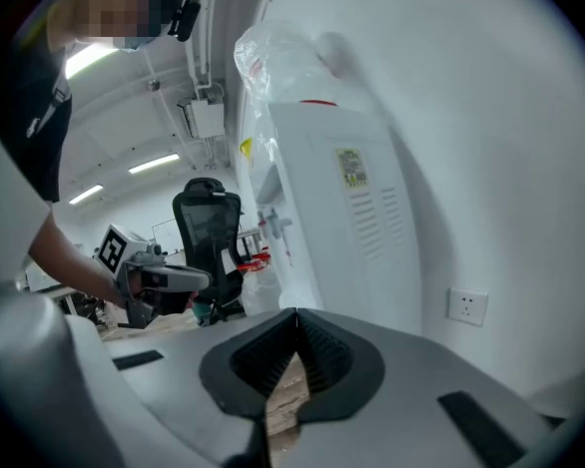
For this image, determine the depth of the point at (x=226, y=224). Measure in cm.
99.4 centimeters
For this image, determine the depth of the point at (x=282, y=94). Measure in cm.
28.6 centimeters
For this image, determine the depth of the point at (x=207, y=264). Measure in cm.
85.9 centimeters
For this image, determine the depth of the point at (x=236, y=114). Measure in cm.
203.1 centimeters
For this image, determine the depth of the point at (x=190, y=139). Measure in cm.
256.4 centimeters
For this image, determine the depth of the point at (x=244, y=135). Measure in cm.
182.1 centimeters
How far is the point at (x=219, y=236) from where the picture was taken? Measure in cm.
94.5 centimeters
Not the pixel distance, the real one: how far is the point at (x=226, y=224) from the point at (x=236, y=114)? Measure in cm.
221.7 centimeters
